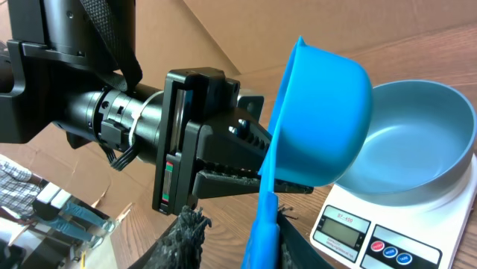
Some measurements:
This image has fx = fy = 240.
Input: gap between jaw tips and the blue scoop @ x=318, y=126? Give it in cm.
Output: ~5.5 cm.
Input: left or right for the white rectangular scale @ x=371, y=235
Output: Right.
Input: how about the white rectangular scale, up or down from the gripper axis in the gripper cam?
Output: Down.
Input: Report the distance the white rectangular scale lies ahead of the fingertips along the gripper's heading. Give it in cm.
Output: ~14.9 cm.
